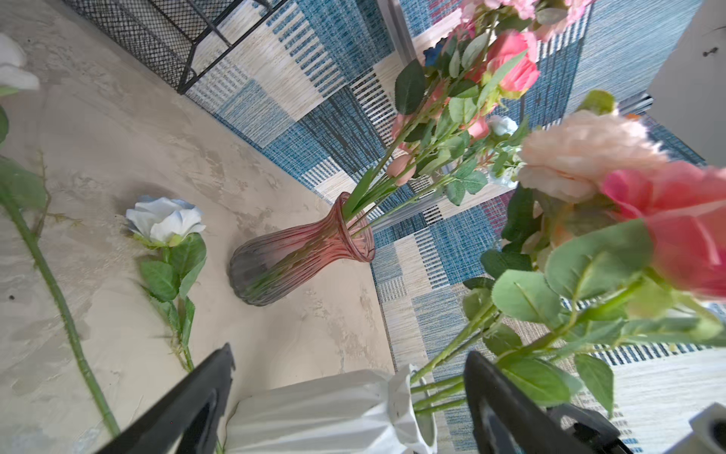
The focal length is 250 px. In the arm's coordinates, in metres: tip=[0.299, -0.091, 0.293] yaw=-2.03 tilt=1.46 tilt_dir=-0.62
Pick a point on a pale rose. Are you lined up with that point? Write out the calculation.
Pale rose: at (571, 155)
Spot straight below the gripper: below the image
Gap right in the image ≈ 0.042 m
Gap up in the image ≈ 0.092 m
Image right, in the arm's axes = (cos(yaw), sin(yaw)) = (cos(-2.03), sin(-2.03)) = (-0.443, -0.896)
Image up, in the arm's axes = (-sin(yaw), cos(yaw)) = (0.896, -0.443)
Move = gap right * image right + gap up * image up = 0.042 * (-0.443, -0.896) + 0.092 * (0.896, -0.443) = (0.064, -0.078) m
Goal = tip + move = (0.299, -0.091) + (0.064, -0.078) = (0.363, -0.169) m
Distance to move = sqrt(0.064^2 + (-0.078)^2) = 0.101 m
Lined up (within 0.02 m)? 0.101 >= 0.02, so no
